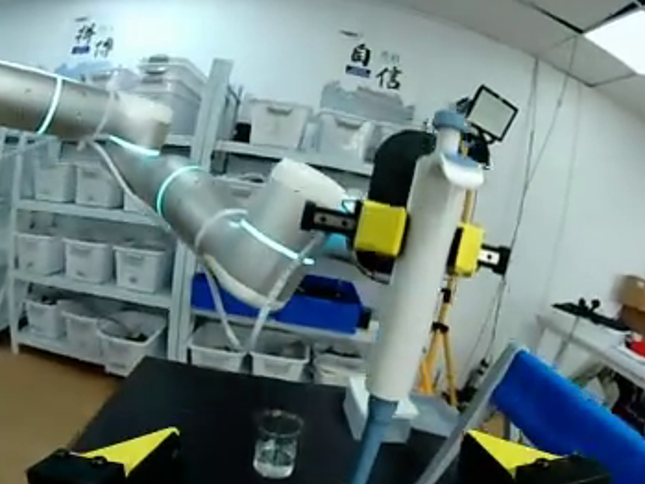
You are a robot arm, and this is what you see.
Tell me the distance from the viewpoint to the spot at pixel (x=546, y=4).
Answer:
~1.72 metres
Is the spot at pixel (x=233, y=91) more distant from the camera than 1.4 metres?
Answer:
yep
what depth is the spot at pixel (x=542, y=270) at
Answer:
~2.58 metres
The spot at pixel (x=396, y=41) further away than the spot at pixel (x=610, y=440)?
Answer:
yep
Where along the depth axis is the spot at pixel (x=357, y=47), counting from the camera?
Answer:
~2.34 metres
Tell me how far into the scene the spot at pixel (x=618, y=152) sits, measured from the camera.
Answer:
~2.55 metres
